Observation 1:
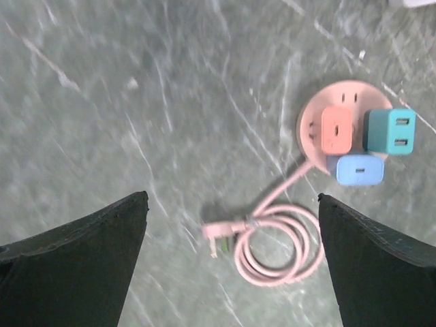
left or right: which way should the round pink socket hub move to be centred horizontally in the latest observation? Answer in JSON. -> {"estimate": "left"}
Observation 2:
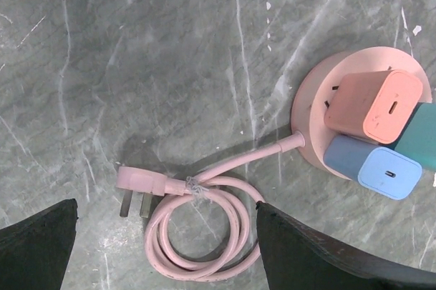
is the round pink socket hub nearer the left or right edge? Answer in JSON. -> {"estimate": "right"}
